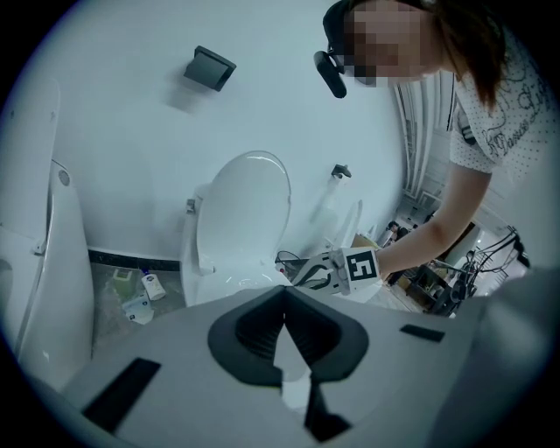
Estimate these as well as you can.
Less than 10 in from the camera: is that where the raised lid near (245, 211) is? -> no
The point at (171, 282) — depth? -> approx. 23.1 in
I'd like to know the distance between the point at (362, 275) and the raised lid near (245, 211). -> approx. 15.2 in
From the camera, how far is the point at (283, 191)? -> approx. 20.6 in
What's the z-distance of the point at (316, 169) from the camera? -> approx. 36.3 in
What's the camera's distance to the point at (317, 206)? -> approx. 44.9 in
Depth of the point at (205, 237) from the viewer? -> approx. 15.0 in
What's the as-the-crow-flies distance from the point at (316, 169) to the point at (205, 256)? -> approx. 35.2 in
